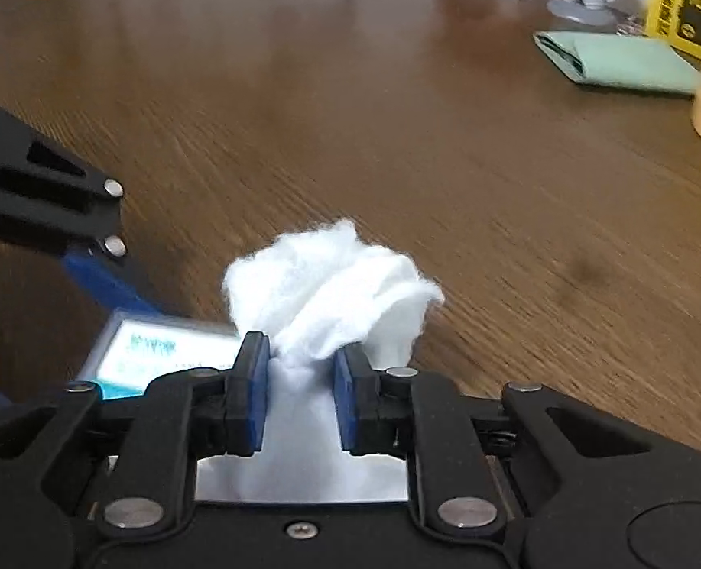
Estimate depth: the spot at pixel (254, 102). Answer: About 14.3 inches.
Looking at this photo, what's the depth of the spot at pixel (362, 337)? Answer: About 5.8 inches.
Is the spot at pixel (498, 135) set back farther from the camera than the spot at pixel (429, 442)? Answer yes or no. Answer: Yes.
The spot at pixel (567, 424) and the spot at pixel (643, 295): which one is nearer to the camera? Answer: The spot at pixel (567, 424) sits closer.
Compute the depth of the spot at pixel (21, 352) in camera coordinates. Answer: Looks like 8.0 inches.
